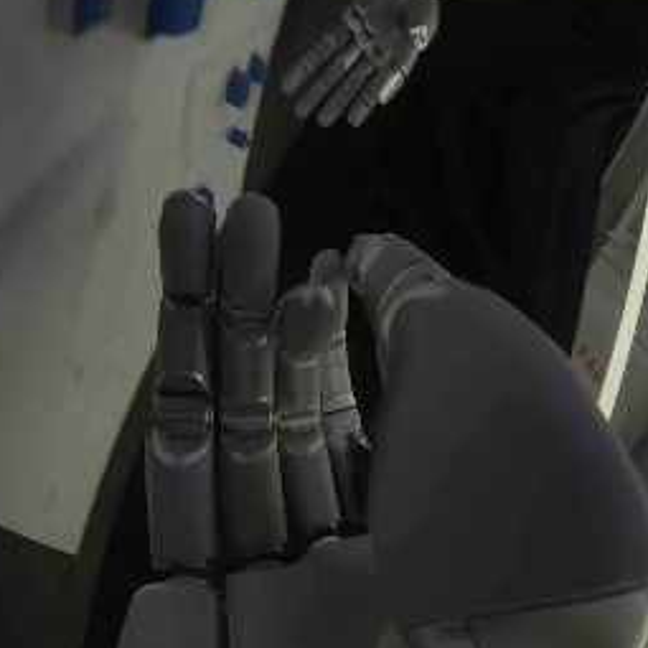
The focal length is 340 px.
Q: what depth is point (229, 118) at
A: 0.315m
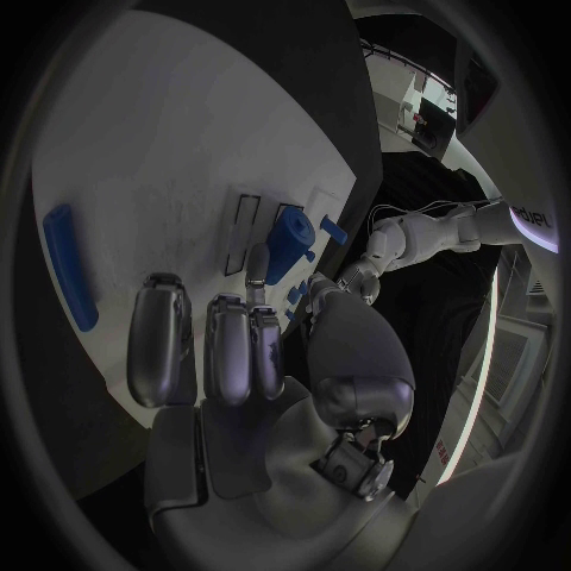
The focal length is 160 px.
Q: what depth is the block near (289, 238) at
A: 0.116m
